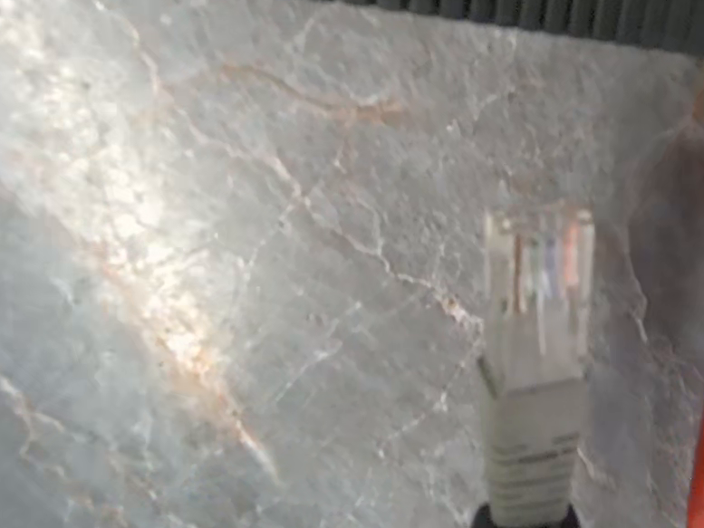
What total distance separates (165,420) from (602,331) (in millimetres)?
86

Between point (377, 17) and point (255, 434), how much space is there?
8.0 cm

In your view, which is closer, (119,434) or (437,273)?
(437,273)

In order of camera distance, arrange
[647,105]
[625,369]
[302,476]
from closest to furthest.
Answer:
[647,105], [625,369], [302,476]

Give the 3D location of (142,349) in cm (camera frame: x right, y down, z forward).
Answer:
(-3.5, 1.3, 12.9)

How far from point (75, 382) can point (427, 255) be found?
6.9cm

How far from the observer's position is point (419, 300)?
116mm

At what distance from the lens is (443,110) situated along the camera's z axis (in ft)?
0.33

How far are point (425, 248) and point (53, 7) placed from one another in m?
0.07

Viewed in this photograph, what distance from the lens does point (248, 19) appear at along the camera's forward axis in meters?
0.10

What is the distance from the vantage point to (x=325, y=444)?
0.13 m

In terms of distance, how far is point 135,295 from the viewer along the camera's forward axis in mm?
124

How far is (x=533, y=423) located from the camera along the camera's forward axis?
0.253 ft

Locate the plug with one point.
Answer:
(537,289)

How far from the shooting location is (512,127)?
9.9 centimetres

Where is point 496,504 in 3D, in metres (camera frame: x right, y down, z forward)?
(0.020, 0.030, 0.083)

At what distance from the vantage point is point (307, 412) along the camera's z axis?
0.425 feet

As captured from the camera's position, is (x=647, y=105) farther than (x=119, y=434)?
No
